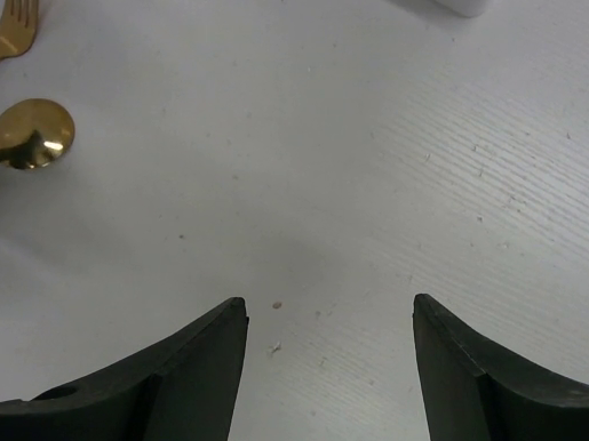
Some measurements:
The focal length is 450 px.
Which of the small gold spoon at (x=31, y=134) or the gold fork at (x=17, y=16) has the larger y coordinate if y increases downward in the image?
the small gold spoon
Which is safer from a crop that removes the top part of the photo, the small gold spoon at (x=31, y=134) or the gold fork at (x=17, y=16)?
the small gold spoon
